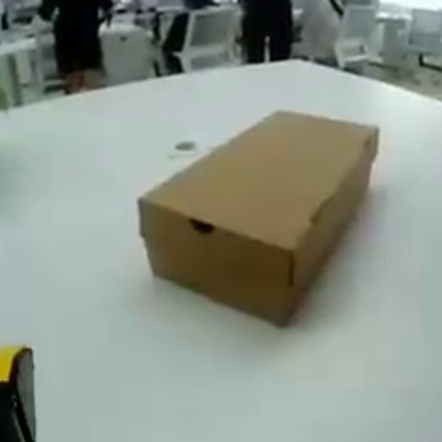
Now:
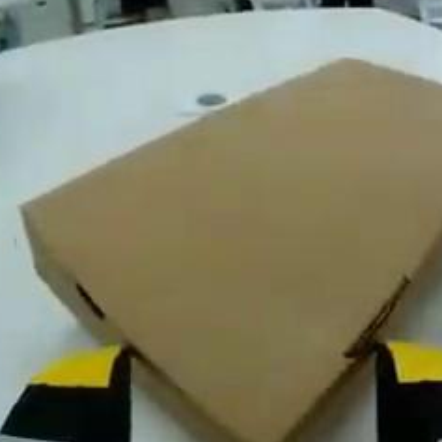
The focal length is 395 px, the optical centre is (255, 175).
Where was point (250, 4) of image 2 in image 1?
[179, 61]
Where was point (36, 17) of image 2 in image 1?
out of view
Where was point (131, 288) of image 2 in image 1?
[219, 214]
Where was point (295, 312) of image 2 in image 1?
[286, 213]
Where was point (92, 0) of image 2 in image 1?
[28, 62]
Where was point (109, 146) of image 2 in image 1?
[125, 181]
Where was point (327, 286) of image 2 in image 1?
[295, 205]
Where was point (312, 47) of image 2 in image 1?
[249, 101]
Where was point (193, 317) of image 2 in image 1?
[249, 219]
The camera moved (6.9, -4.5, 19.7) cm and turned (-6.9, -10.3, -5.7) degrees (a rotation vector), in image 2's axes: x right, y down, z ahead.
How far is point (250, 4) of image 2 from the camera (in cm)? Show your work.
Same point in image 1: (179, 61)
Lens distortion: too large to triangulate
Estimated depth ≈ 254.2 cm
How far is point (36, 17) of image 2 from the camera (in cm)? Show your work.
Same point in image 1: out of view, so can't triangulate
Estimated depth ≈ 248.7 cm
